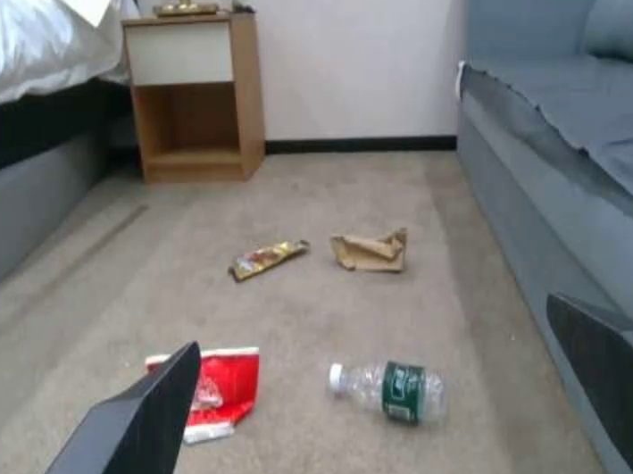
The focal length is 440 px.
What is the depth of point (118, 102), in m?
1.569
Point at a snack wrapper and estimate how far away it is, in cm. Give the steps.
Location: (251, 264)
Edges: (231, 272), (305, 242)
Size in the image = sqrt((305 - 231)^2 + (272 - 242)^2) = 80 px
Physical size ≈ 19.6 cm
Depth = focal length * physical size / size in the image = 440 * 19.6 / 80 = 107.8 cm
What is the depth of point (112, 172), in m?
1.751
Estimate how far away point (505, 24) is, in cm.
149.5
